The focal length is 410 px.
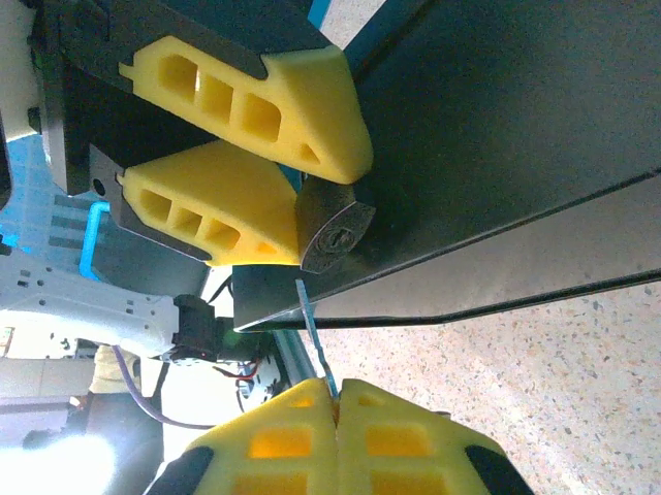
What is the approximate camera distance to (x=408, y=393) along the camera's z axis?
0.34 m

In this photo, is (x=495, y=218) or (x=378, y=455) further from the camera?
(x=495, y=218)

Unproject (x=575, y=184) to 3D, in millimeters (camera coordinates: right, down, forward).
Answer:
(49, -14, 80)

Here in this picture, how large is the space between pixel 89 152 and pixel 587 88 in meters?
0.14

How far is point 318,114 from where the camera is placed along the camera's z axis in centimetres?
10.2

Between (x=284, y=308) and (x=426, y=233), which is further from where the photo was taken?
(x=284, y=308)

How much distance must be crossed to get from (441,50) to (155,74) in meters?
0.08

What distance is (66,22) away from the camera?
0.10m

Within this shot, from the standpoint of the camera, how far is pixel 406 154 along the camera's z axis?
117mm

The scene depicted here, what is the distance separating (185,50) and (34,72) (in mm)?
64

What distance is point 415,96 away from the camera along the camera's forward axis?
0.12 metres

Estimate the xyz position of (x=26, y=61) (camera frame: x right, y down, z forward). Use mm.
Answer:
(-92, -57, 120)

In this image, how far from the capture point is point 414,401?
1.089 feet

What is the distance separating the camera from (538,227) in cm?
9.3

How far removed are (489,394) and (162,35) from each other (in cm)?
27.9

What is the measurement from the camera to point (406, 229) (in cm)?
11.5

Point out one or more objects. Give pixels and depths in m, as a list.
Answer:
- padlock [328,223]: 0.112 m
